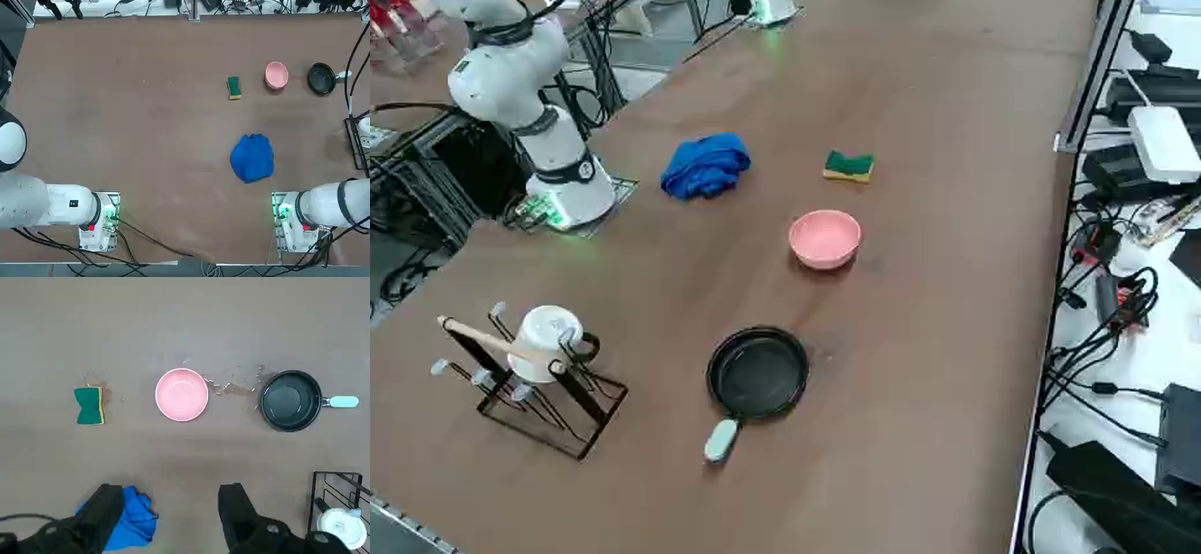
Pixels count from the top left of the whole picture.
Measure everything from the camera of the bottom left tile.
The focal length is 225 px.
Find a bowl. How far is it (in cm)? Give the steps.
Position in the image: (181, 394)
Edge pixels: (155, 394), (208, 394)
Apparent span = 208 − 155 = 53 px
Actual span ≈ 13.9 cm
Distance from the camera = focal length × actual span ÷ apparent span = 225 × 13.9 ÷ 53 = 59.0 cm
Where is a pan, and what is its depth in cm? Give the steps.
Position in the image: (291, 400)
Edge pixels: (293, 370), (315, 419)
Apparent span = √((315 − 293)² + (419 − 370)²) = 54 px
Actual span ≈ 14.6 cm
Distance from the camera = focal length × actual span ÷ apparent span = 225 × 14.6 ÷ 54 = 60.8 cm
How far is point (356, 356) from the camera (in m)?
0.60
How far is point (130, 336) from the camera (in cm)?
60.9
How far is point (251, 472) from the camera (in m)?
0.65
